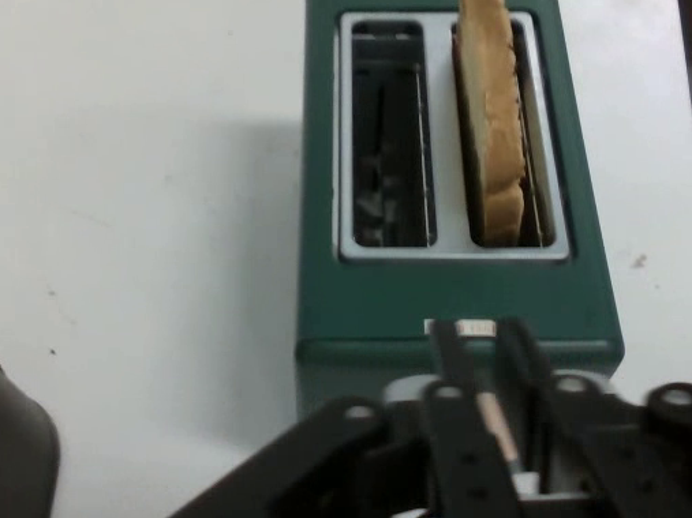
### What depth does the camera see pixel (593, 292) at? Measure in centimeters. Just the number.
32.1

### Compared with pixel (498, 221), is pixel (257, 300) farther from the camera? Reply YES or NO.
YES.

### Measure the straight-line distance from pixel (647, 484) to pixel (257, 300). Measure in centimeters. Just the number.
39.7

### Which would the camera see as farther away: pixel (427, 186) or pixel (501, 126)?
pixel (427, 186)

